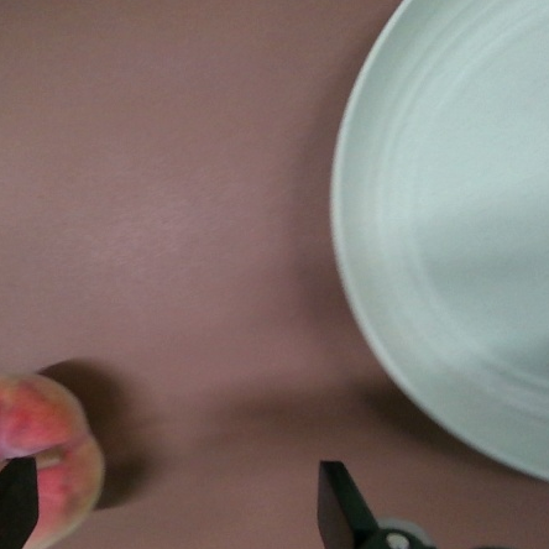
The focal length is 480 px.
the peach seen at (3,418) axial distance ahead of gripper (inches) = 1.5
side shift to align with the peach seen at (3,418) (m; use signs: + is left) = 0.077
